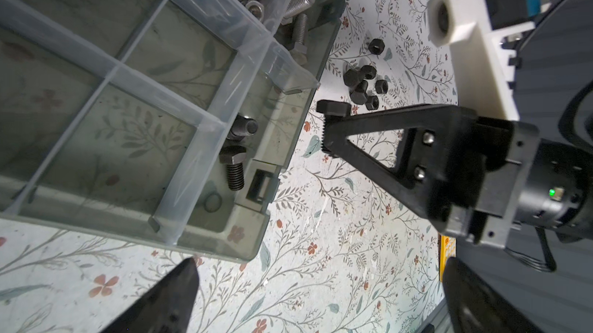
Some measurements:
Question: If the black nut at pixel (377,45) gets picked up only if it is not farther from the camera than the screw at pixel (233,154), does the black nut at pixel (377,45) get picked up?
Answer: no

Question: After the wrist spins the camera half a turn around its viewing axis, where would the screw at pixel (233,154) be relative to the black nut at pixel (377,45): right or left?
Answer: right

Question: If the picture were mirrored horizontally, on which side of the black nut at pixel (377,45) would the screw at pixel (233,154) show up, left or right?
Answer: right

